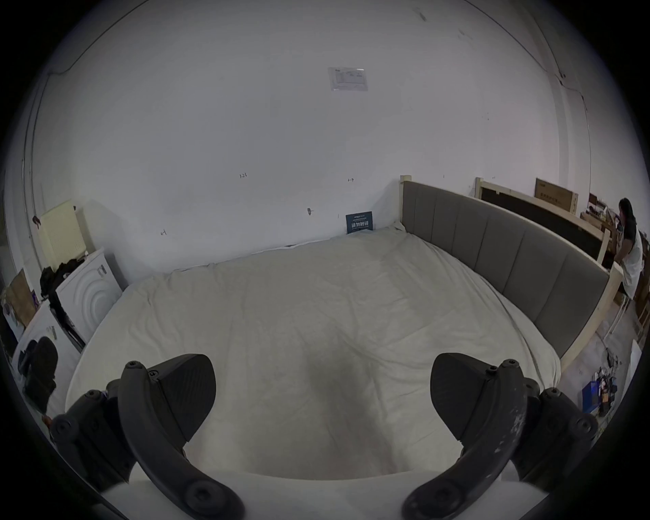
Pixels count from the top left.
the point at (298, 330) depth (inches): 22.2
camera range to the point at (444, 171) (inches): 45.6
less depth (the point at (281, 217) vs the point at (238, 161)): point at (238, 161)
real distance the point at (412, 217) to the point at (238, 161) (inches): 40.7
